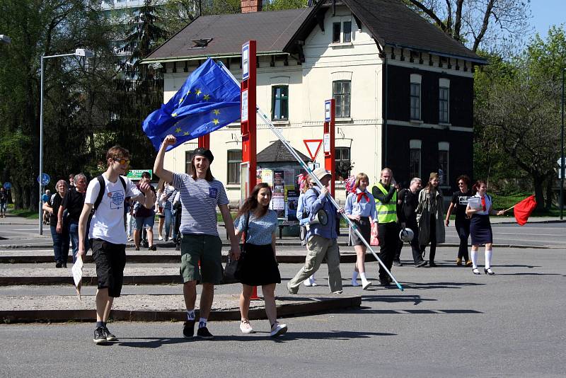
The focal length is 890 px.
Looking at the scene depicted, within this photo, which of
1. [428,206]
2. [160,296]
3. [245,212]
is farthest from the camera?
[428,206]

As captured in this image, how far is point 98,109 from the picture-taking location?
192 feet

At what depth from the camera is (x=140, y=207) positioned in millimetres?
21297

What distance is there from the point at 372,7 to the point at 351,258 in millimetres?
29975

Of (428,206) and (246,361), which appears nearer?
(246,361)

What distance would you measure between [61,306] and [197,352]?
3041mm

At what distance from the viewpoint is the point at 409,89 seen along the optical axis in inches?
1829

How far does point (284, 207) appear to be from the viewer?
89.8 feet

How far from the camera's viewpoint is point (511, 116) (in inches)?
2112

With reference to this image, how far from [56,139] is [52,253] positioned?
37.4 metres

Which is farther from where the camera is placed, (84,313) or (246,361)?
(84,313)

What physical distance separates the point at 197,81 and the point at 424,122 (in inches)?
1425

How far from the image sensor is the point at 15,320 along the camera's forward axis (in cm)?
1043

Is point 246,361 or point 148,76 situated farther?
point 148,76

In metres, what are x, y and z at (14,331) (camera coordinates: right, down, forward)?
(-2.94, 1.56, 9.78)

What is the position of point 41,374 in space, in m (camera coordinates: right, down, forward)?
(-2.01, 1.54, 7.42)

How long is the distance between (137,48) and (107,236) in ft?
182

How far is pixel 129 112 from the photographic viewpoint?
61.1 meters

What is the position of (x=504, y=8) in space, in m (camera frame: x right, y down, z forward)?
(14.38, -11.72, 57.88)

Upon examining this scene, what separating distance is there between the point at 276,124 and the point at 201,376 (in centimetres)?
4083

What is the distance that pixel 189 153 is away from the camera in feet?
167

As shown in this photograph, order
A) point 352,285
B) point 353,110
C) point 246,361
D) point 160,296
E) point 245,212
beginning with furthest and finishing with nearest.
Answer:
point 353,110, point 352,285, point 160,296, point 245,212, point 246,361

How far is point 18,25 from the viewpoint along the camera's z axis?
5197 centimetres
